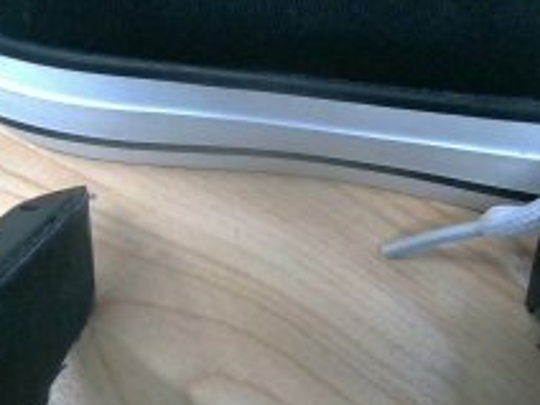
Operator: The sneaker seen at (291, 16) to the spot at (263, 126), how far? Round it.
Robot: 0.02 m
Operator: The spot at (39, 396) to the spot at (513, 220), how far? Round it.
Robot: 0.07 m
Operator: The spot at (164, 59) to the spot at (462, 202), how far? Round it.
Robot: 0.06 m
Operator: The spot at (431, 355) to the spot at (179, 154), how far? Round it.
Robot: 0.06 m
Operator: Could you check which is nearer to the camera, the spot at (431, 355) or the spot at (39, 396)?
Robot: The spot at (39, 396)
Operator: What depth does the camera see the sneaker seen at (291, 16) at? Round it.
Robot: 0.08 m
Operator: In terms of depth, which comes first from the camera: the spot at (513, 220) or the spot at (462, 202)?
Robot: The spot at (513, 220)
